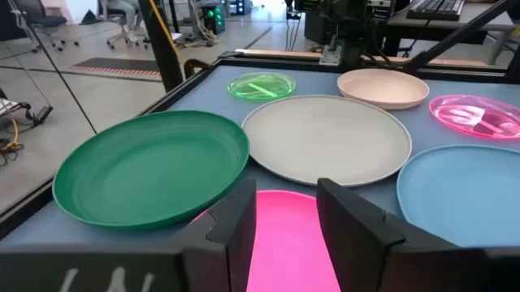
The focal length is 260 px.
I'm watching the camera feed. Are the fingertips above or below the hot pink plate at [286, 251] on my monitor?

Above

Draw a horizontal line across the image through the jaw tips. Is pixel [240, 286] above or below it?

Below

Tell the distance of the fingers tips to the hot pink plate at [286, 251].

Roughly 17.1 cm

